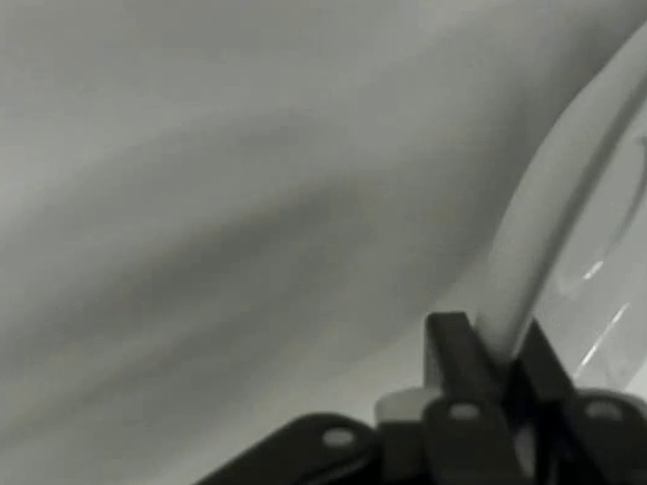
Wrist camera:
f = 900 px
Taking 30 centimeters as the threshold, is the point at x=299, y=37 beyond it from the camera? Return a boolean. False
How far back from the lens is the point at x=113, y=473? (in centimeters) It's roughly 28.4 centimeters from the lens.
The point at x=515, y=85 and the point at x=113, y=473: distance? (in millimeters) ~178 millimeters
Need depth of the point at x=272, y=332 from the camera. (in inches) I'd estimate 11.4 inches.
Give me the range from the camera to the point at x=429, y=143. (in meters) The camera is 0.281 meters from the point at x=429, y=143.
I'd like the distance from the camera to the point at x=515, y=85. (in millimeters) The depth is 289 millimeters.
